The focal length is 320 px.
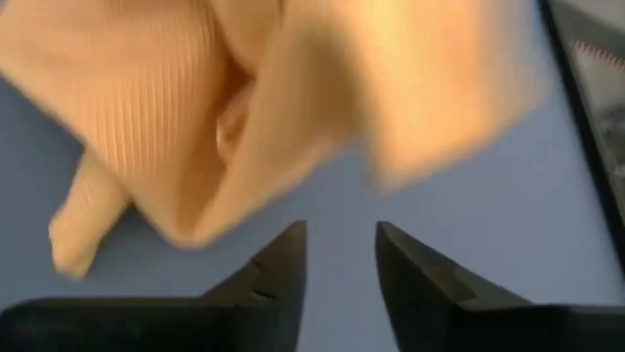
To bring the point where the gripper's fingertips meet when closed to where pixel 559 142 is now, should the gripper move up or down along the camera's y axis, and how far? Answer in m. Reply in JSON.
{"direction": "up", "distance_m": 0.064}

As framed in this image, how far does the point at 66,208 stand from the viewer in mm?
164

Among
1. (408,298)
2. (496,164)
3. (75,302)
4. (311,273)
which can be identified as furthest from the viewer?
(496,164)

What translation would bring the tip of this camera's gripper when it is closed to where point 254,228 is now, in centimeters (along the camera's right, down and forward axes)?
(-5.3, 1.8, 11.8)

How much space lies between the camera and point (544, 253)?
13.17 inches

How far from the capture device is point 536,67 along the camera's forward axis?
0.434 meters

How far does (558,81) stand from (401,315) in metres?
0.520

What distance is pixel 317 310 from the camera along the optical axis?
0.227 metres

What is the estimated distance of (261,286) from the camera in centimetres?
6.1

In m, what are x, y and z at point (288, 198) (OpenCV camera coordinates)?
(-0.019, 0.015, 0.243)

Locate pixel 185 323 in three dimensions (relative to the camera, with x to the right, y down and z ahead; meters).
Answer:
(-0.014, 0.016, 0.035)

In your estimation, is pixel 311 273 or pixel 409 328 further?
pixel 311 273

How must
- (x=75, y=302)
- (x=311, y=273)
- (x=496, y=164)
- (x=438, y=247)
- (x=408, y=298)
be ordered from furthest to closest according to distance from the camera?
(x=496, y=164) > (x=438, y=247) > (x=311, y=273) > (x=408, y=298) > (x=75, y=302)

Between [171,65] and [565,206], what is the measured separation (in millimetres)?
440

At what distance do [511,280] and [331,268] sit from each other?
19.4 centimetres

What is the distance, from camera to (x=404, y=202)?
11.16 inches

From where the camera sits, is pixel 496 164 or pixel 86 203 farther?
pixel 496 164

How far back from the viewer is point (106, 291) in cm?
18.5

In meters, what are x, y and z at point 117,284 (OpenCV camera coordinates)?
(-0.118, 0.064, 0.188)

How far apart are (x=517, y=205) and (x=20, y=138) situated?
0.430 m

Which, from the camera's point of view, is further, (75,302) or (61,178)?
(61,178)

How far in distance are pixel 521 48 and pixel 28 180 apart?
1.810 ft

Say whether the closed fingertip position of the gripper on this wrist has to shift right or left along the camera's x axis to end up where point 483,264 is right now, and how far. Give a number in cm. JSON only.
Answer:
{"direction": "right", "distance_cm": 15.1}

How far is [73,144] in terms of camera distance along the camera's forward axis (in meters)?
0.200

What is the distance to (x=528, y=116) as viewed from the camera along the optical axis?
0.394 metres

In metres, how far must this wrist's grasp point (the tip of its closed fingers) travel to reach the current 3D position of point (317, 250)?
0.136
